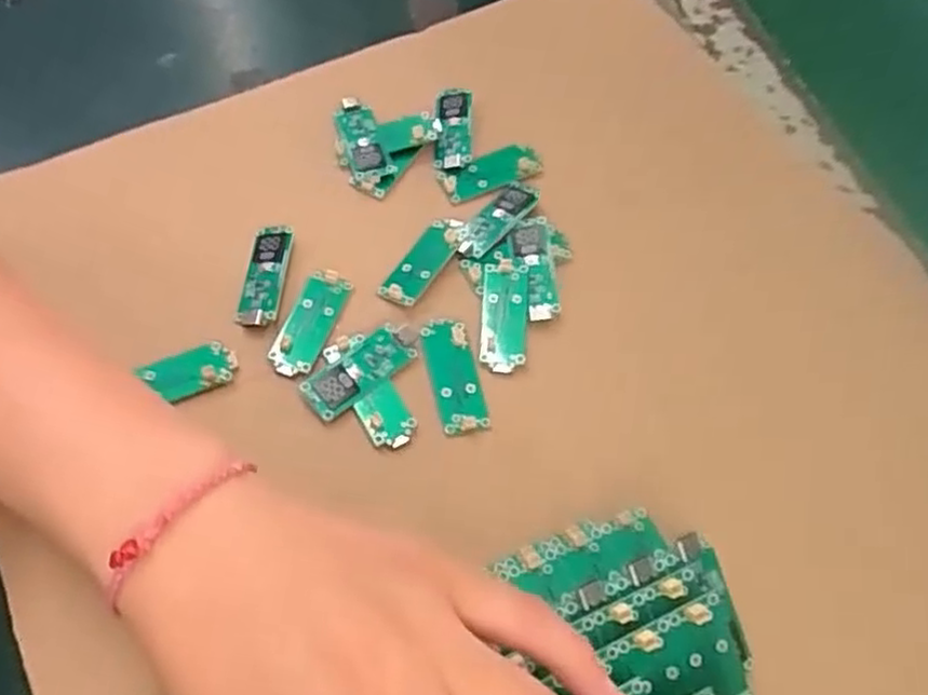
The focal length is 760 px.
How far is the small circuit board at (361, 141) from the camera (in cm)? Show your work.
Endpoints: (342, 100), (380, 196)
Actual size ≈ 5.0 cm
Size in the image = √((380 − 342)² + (196 − 100)²) = 103 px
Depth = focal length × actual size ÷ size in the image = 760 × 5.0 ÷ 103 = 36.9 cm
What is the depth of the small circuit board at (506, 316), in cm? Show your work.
Endpoints: (503, 259), (503, 375)
Actual size ≈ 4.9 cm
Size in the image = 375 − 259 = 116 px
Depth = focal length × actual size ÷ size in the image = 760 × 4.9 ÷ 116 = 32.1 cm
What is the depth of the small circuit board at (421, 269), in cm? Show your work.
Endpoints: (457, 221), (390, 302)
Actual size ≈ 4.7 cm
Size in the image = √((457 − 390)² + (302 − 221)²) = 105 px
Depth = focal length × actual size ÷ size in the image = 760 × 4.7 ÷ 105 = 34.0 cm
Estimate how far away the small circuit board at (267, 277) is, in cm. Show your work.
Endpoints: (276, 226), (253, 327)
Actual size ≈ 4.5 cm
Size in the image = √((276 − 253)² + (327 − 226)²) = 104 px
Depth = focal length × actual size ÷ size in the image = 760 × 4.5 ÷ 104 = 32.9 cm
